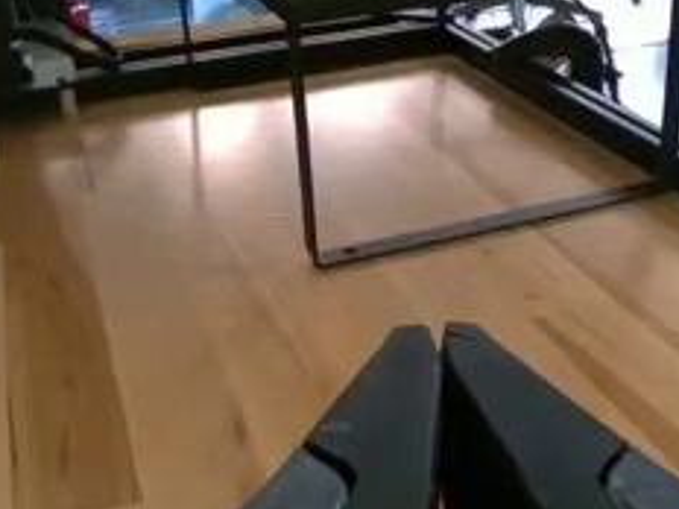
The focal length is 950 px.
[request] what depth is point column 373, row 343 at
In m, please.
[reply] Approximately 0.420 m
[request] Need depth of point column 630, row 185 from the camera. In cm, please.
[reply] Approximately 54.2 cm
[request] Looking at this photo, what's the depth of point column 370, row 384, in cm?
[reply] Approximately 8.7 cm
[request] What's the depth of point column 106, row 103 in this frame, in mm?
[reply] Approximately 717 mm
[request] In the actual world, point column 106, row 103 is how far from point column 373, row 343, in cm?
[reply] Approximately 38.5 cm
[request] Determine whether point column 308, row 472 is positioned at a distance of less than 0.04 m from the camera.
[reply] No
